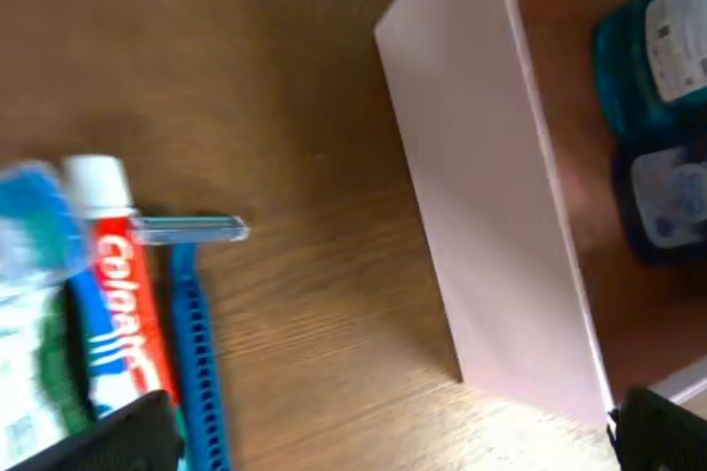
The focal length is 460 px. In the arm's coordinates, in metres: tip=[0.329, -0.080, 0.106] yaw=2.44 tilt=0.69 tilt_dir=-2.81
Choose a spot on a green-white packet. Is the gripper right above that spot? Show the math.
Green-white packet: pixel (2, 365)
Going straight down, the gripper lands at: (297, 358)
Gap right in the picture ≈ -0.095 m
Gap up in the picture ≈ 0.004 m
Picture right, in the arm's axes = (cos(yaw), sin(yaw)) = (cos(2.44), sin(2.44)) = (-0.764, 0.645)
Picture up, in the arm's axes = (-sin(yaw), cos(yaw)) = (-0.645, -0.764)
Move = gap right · picture right + gap up · picture up = -0.095 · (-0.764, 0.645) + 0.004 · (-0.645, -0.764) = (0.070, -0.064) m
New position = tip + move = (0.329, -0.080) + (0.070, -0.064) = (0.399, -0.144) m
Length of the move = √(0.070² + (-0.064)²) = 0.095 m
Lined up (within 0.02 m)? 0.095 ≥ 0.02, so no
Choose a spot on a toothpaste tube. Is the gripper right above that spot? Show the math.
Toothpaste tube: pixel (118, 299)
Going straight down, the gripper lands at: (297, 358)
Gap right in the picture ≈ -0.068 m
Gap up in the picture ≈ 0.024 m
Picture right, in the arm's axes = (cos(yaw), sin(yaw)) = (cos(2.44), sin(2.44)) = (-0.764, 0.645)
Picture up, in the arm's axes = (-sin(yaw), cos(yaw)) = (-0.645, -0.764)
Move = gap right · picture right + gap up · picture up = -0.068 · (-0.764, 0.645) + 0.024 · (-0.645, -0.764) = (0.036, -0.062) m
New position = tip + move = (0.329, -0.080) + (0.036, -0.062) = (0.365, -0.142) m
Length of the move = √(0.036² + (-0.062)²) = 0.072 m
Lined up (within 0.02 m)? 0.072 ≥ 0.02, so no
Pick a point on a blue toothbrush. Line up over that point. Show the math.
Blue toothbrush: pixel (193, 365)
Going straight down, the gripper lands at: (297, 358)
Gap right in the picture ≈ -0.043 m
Gap up in the picture ≈ -0.001 m
Picture right, in the arm's axes = (cos(yaw), sin(yaw)) = (cos(2.44), sin(2.44)) = (-0.764, 0.645)
Picture up, in the arm's axes = (-sin(yaw), cos(yaw)) = (-0.645, -0.764)
Move = gap right · picture right + gap up · picture up = -0.043 · (-0.764, 0.645) + (-0.001) · (-0.645, -0.764) = (0.033, -0.027) m
New position = tip + move = (0.329, -0.080) + (0.033, -0.027) = (0.362, -0.107) m
Length of the move = √(0.033² + (-0.027)²) = 0.043 m
Lined up before moving (within 0.02 m)? 0.043 ≥ 0.02, so no
